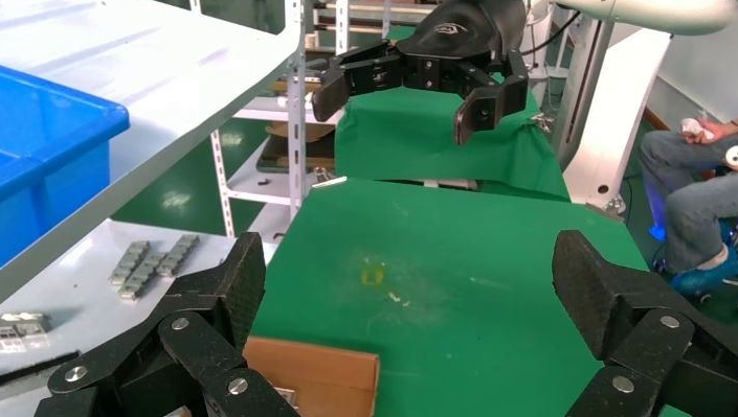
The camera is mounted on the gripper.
Question: Which has the lower depth value, the spot at column 737, row 290 or the box at column 313, row 378? Answer in JSON.
Answer: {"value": "box at column 313, row 378"}

Question: How much distance lies between the spot at column 630, row 184 and the spot at column 632, row 207, point to point (centimeters)? Answer in JSON.
Answer: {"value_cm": 28.8}

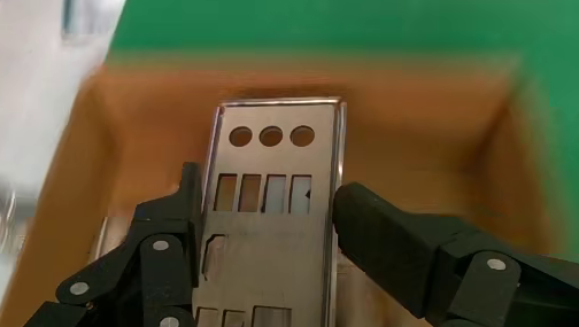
Question: Which has the lower depth value, the plate at column 270, row 162 or the spot at column 435, row 17? Answer in JSON.
Answer: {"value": "plate at column 270, row 162"}

Question: How much distance lies between the plate at column 270, row 162 and the box wall at column 316, row 79, point to point (centimeters)? Answer in JSON.
Answer: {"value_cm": 6.0}

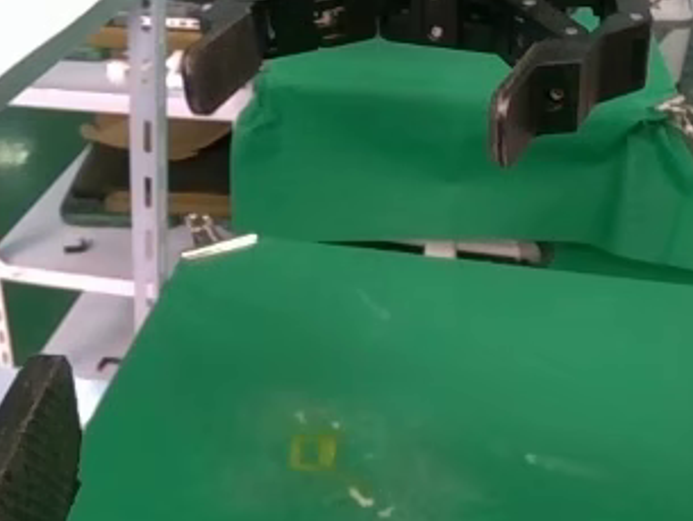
Question: Which has the lower depth value, the spot at column 246, row 299 or the spot at column 139, row 492? Answer in JSON.
Answer: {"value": "spot at column 139, row 492"}

Question: How much distance lies between the spot at column 139, row 492 and the spot at column 246, row 299, point to point (centimeters)? Answer in JSON.
Answer: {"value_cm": 25.2}

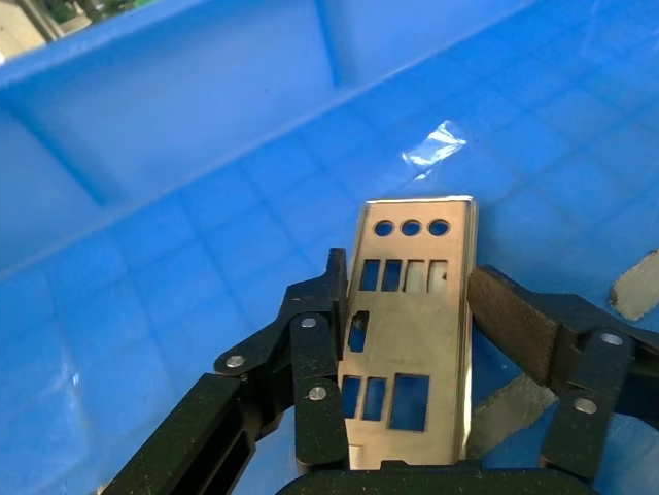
Question: Which has the lower depth value, the tray floor at column 141, row 290 or the spot at column 590, row 38? Answer in JSON.
Answer: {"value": "tray floor at column 141, row 290"}

Question: How much distance lies between the spot at column 53, row 394 and the tray floor at column 141, row 290, point to point (centimeters)? Answer in JSON.
Answer: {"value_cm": 5.7}

